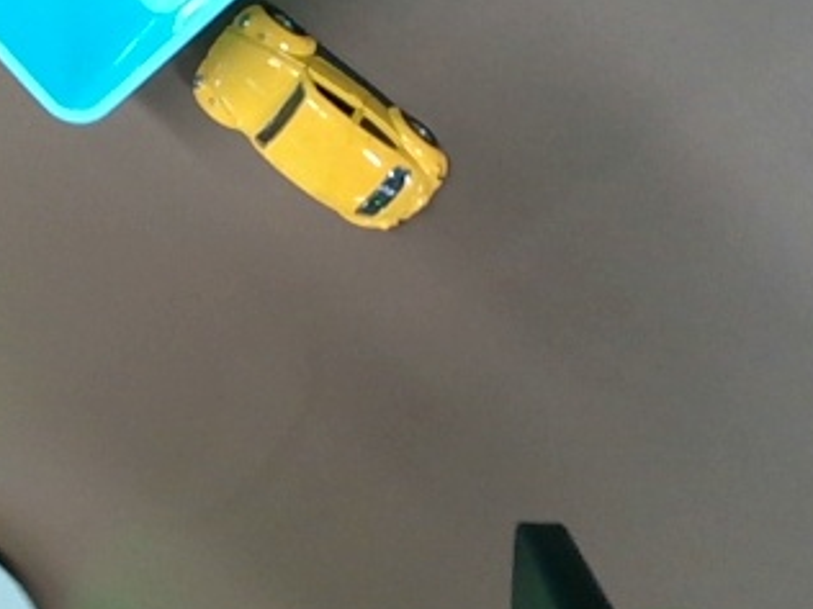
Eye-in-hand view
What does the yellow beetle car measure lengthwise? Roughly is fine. ~10 cm
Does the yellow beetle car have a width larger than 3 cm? yes
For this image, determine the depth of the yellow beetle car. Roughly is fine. ~38 cm
